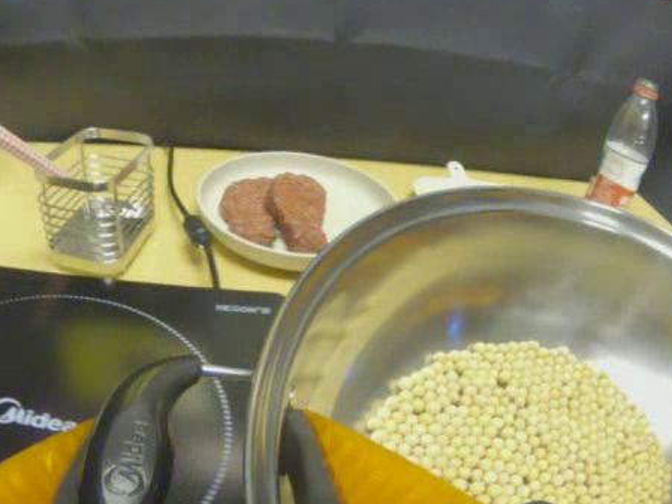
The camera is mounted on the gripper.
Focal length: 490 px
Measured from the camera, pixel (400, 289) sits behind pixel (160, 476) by one hundred twenty-four millimetres.
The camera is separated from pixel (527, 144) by six hundred eighty-seven millimetres.
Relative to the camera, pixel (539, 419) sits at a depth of two hundred twenty-two millimetres.
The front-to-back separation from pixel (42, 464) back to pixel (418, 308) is one hundred forty-four millimetres.
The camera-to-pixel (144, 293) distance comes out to three hundred seven millimetres.
